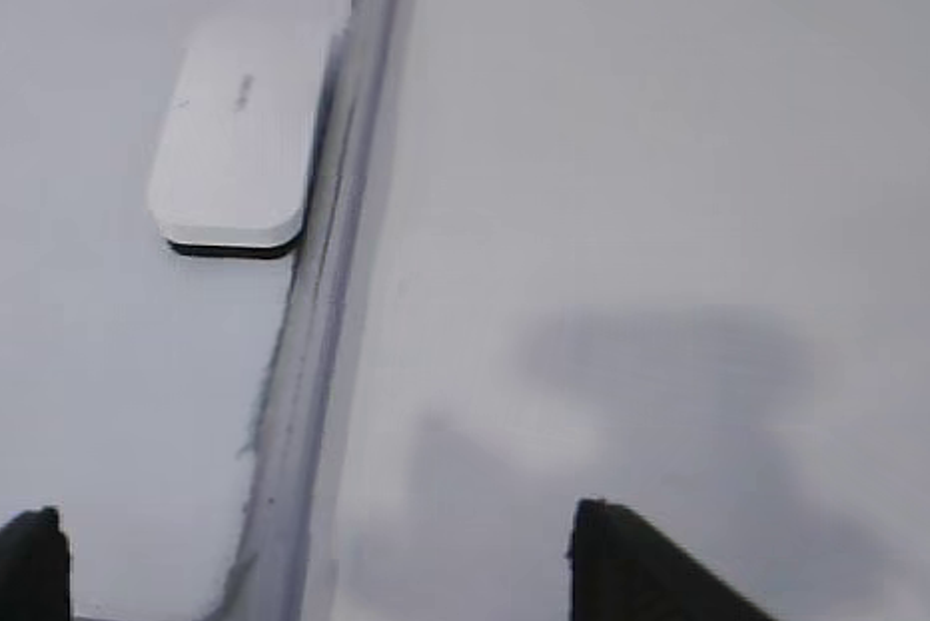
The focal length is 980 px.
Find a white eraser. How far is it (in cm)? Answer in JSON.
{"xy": [228, 190], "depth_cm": 39.4}
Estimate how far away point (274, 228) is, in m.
0.384
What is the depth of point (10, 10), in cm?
50.7
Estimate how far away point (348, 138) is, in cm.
44.7
